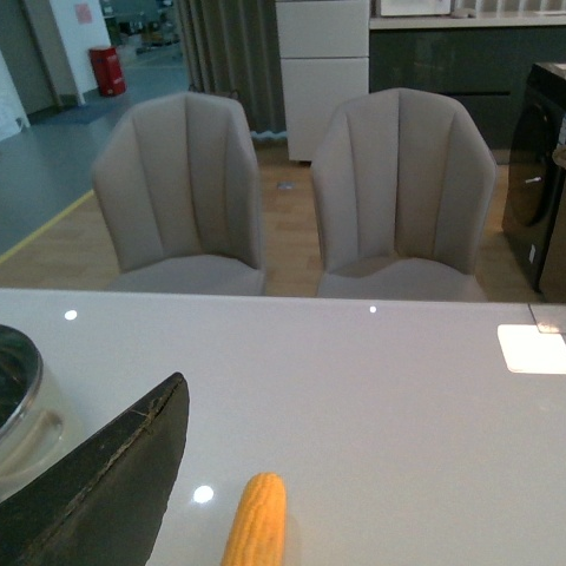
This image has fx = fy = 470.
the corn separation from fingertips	331 millimeters.
